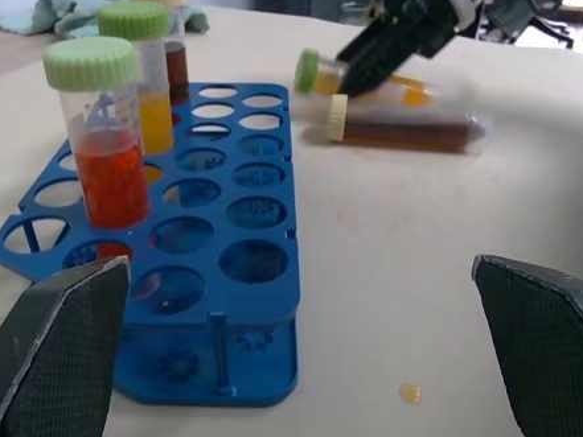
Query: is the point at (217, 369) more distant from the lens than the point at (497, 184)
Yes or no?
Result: No
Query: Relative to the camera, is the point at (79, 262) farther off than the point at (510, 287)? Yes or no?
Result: Yes
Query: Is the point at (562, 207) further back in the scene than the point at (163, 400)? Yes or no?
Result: Yes
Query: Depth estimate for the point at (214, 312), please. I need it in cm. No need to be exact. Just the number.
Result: 18
